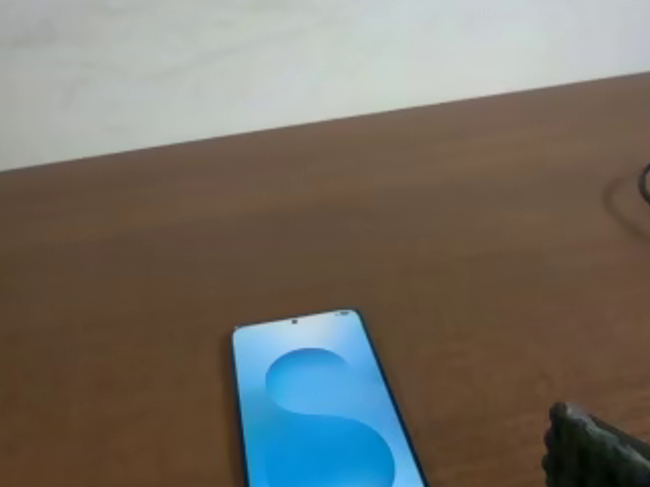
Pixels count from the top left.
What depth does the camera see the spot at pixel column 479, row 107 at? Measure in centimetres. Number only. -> 64.1
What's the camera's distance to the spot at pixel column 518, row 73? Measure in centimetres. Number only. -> 66.1
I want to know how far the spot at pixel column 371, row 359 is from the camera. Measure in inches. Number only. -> 13.6
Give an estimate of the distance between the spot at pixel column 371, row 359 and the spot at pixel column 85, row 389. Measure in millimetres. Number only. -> 156
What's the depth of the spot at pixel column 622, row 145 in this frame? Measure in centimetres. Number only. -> 55.7
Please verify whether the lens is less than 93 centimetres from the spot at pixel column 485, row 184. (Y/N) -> Y
